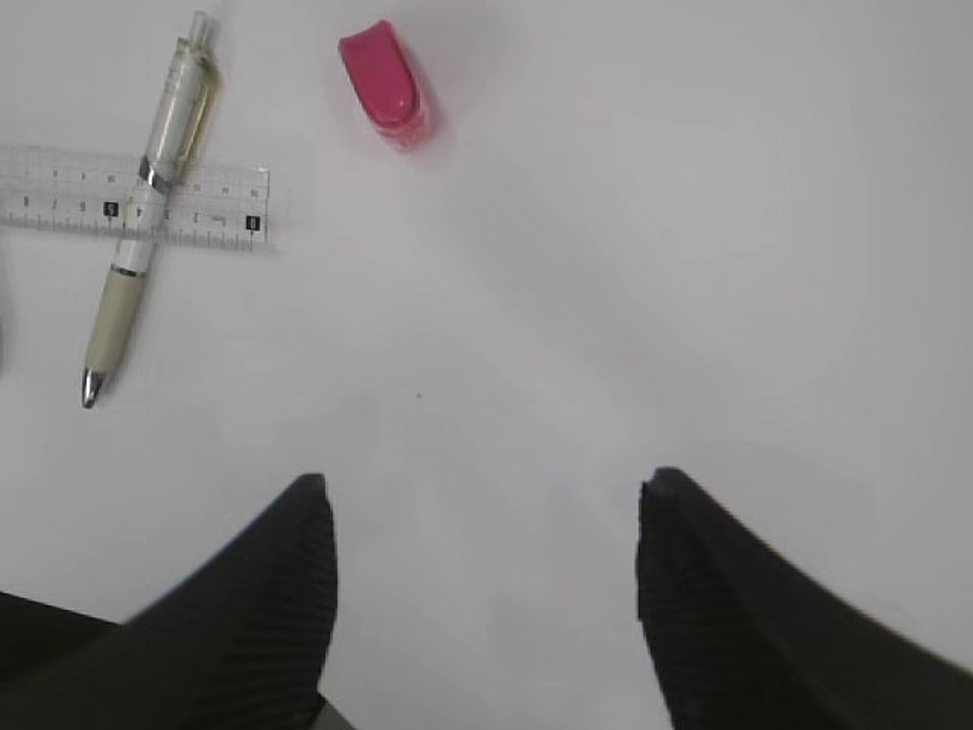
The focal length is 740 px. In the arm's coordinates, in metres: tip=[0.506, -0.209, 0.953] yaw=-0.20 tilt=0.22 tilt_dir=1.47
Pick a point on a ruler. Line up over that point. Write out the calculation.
Ruler: at (58, 190)
Spot straight below the gripper: (484, 313)
Offset right in the picture ≈ -0.150 m
Offset up in the picture ≈ 0.045 m
Picture right, in the arm's axes = (cos(yaw), sin(yaw)) = (cos(-0.20), sin(-0.20)) = (0.980, -0.199)
Picture up, in the arm's axes = (-sin(yaw), cos(yaw)) = (0.199, 0.980)
Move = offset right × picture right + offset up × picture up = -0.150 × (0.980, -0.199) + 0.045 × (0.199, 0.980) = (-0.138, 0.074) m
Goal = tip + move = (0.506, -0.209) + (-0.138, 0.074) = (0.368, -0.135) m
Distance to move = √((-0.138)² + 0.074²) = 0.157 m
Lined up to begin with (within 0.02 m)? 0.157 ≥ 0.02, so no
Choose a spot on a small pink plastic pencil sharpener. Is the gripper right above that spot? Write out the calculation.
Small pink plastic pencil sharpener: at (383, 79)
Spot straight below the gripper: (484, 313)
Offset right in the picture ≈ -0.031 m
Offset up in the picture ≈ 0.079 m
Picture right, in the arm's axes = (cos(yaw), sin(yaw)) = (cos(-0.20), sin(-0.20)) = (0.980, -0.199)
Picture up, in the arm's axes = (-sin(yaw), cos(yaw)) = (0.199, 0.980)
Move = offset right × picture right + offset up × picture up = -0.031 × (0.980, -0.199) + 0.079 × (0.199, 0.980) = (-0.015, 0.084) m
Goal = tip + move = (0.506, -0.209) + (-0.015, 0.084) = (0.491, -0.125) m
Distance to move = √((-0.015)² + 0.084²) = 0.085 m
Lined up (within 0.02 m)? 0.085 ≥ 0.02, so no
